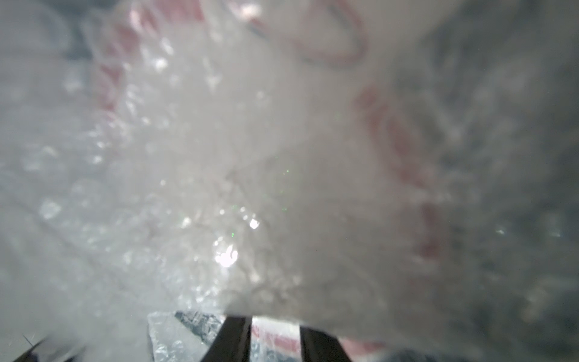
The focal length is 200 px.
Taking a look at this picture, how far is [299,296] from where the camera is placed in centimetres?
8.3

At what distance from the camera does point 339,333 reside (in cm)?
7.9

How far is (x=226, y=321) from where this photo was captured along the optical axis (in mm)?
71
